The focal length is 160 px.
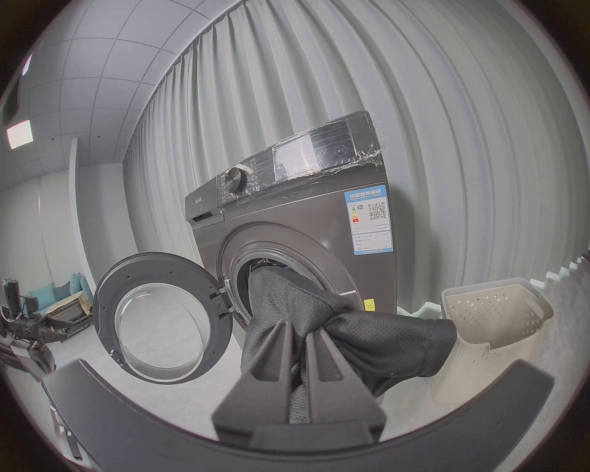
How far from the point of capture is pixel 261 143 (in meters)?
0.904

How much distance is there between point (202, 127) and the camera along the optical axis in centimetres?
100.7

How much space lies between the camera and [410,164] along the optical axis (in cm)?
57.6

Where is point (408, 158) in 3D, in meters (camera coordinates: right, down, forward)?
(0.494, -0.340, 0.569)

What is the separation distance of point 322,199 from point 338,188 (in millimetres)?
34

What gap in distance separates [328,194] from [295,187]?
0.208 feet

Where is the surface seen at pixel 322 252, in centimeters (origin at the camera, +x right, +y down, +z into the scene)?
(5.2, 3.3, 30.7)

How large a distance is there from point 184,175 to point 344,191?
1528 mm

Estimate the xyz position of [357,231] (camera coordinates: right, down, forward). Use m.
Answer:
(0.105, -0.007, 0.260)

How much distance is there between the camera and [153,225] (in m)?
1.879

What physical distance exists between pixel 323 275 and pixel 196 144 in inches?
55.26

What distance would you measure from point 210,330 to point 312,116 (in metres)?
1.035

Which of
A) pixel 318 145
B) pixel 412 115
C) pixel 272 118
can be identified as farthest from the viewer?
pixel 272 118

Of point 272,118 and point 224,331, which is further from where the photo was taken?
point 272,118

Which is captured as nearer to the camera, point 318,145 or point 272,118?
point 318,145

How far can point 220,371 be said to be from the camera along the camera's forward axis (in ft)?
2.090

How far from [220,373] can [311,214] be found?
3.067 ft

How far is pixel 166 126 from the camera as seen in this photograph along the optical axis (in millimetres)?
1262

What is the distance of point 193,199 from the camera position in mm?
454

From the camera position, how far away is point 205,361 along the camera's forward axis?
410 mm

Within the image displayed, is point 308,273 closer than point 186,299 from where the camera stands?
Yes

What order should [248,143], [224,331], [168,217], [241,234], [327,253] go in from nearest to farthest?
[327,253] < [241,234] < [224,331] < [248,143] < [168,217]

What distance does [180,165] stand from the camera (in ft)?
4.010
